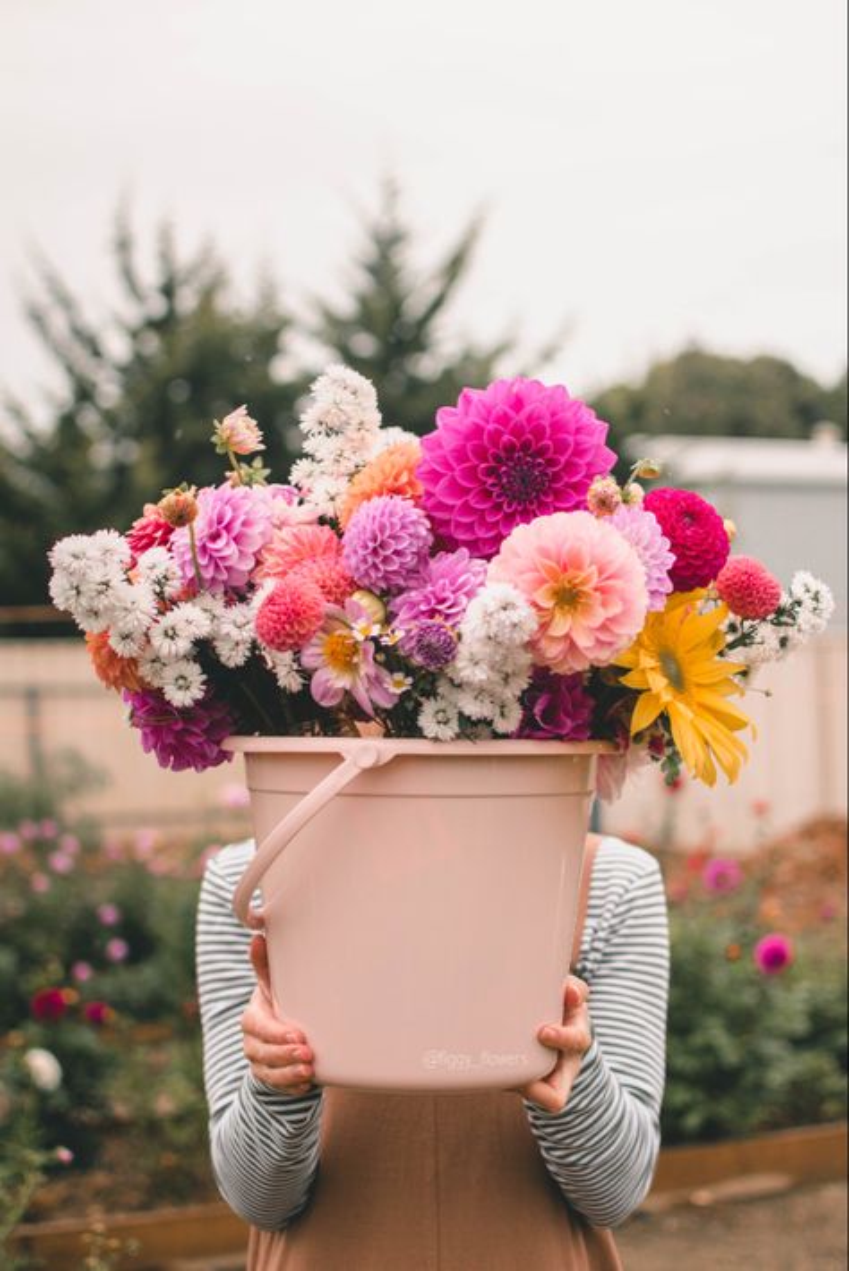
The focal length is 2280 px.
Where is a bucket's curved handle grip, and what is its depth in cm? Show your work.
Position in the image: (303, 817)
Edges: (233, 910), (373, 742)
Apparent size = √((373 − 233)² + (910 − 742)²) = 219 px
Actual size ≈ 15.7 cm
Distance = focal length × actual size / apparent size = 2280 × 15.7 / 219 = 163.5 cm
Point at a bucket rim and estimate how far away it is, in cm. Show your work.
Position in the image: (414, 745)
Edges: (224, 745), (618, 749)
Apparent size = √((618 − 224)² + (749 − 745)²) = 394 px
Actual size ≈ 28.5 cm
Distance = focal length × actual size / apparent size = 2280 × 28.5 / 394 = 164.9 cm
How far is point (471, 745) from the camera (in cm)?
162.4
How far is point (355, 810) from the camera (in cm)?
166.4
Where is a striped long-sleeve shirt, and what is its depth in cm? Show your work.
Position in the image: (566, 1139)
Edges: (205, 1078), (663, 1035)
Apparent size = √((663 − 205)² + (1078 − 1035)²) = 460 px
Actual size ≈ 41.1 cm
Distance = focal length × actual size / apparent size = 2280 × 41.1 / 460 = 203.7 cm
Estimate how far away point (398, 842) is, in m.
1.661
